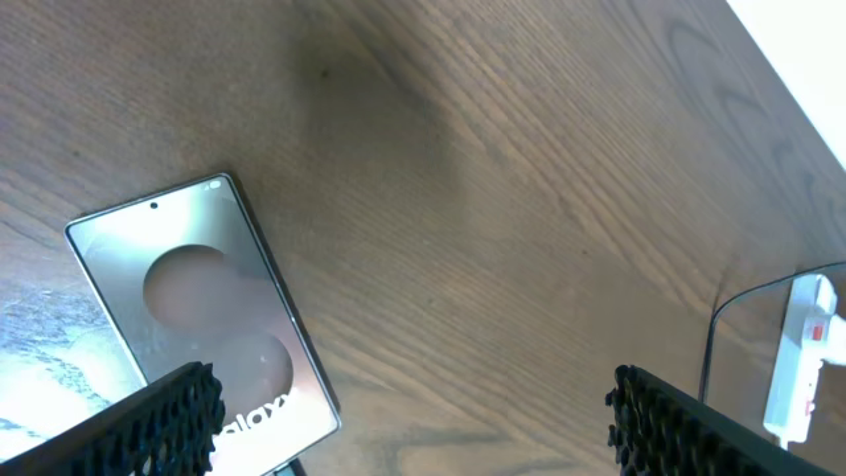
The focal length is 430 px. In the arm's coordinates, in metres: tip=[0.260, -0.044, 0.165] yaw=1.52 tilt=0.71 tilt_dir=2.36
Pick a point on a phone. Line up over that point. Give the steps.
Phone: at (172, 255)
Where the gripper would land: (272, 309)
Gap right in the picture ~ -0.051 m
Gap up in the picture ~ 0.030 m
Picture right, in the arm's axes = (cos(yaw), sin(yaw)) = (cos(1.52), sin(1.52)) = (0.051, 0.999)
Picture up, in the arm's axes = (-sin(yaw), cos(yaw)) = (-0.999, 0.051)
Move = gap right * picture right + gap up * picture up = -0.051 * (0.051, 0.999) + 0.030 * (-0.999, 0.051) = (-0.033, -0.049) m
Goal = tip + move = (0.260, -0.044) + (-0.033, -0.049) = (0.227, -0.093) m
Length of the move = sqrt((-0.033)**2 + (-0.049)**2) = 0.059 m
Lined up already (within 0.02 m)? 0.059 >= 0.02, so no
